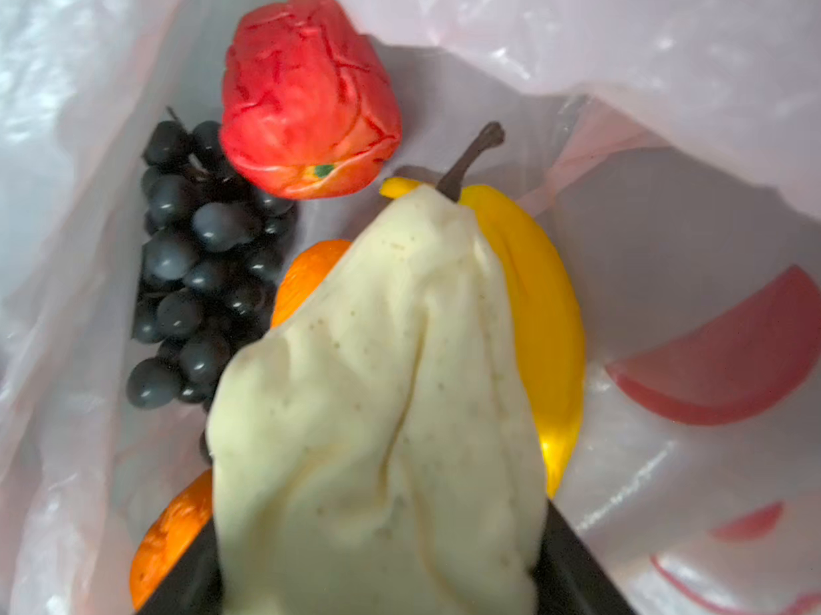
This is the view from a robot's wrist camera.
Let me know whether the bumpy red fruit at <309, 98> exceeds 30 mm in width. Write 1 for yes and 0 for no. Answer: 1
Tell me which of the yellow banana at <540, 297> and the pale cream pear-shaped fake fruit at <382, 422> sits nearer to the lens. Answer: The pale cream pear-shaped fake fruit is closer.
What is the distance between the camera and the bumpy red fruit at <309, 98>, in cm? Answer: I'd say 15.1 cm.
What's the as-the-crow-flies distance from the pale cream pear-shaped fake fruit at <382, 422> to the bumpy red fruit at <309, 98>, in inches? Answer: I get 4.4 in.
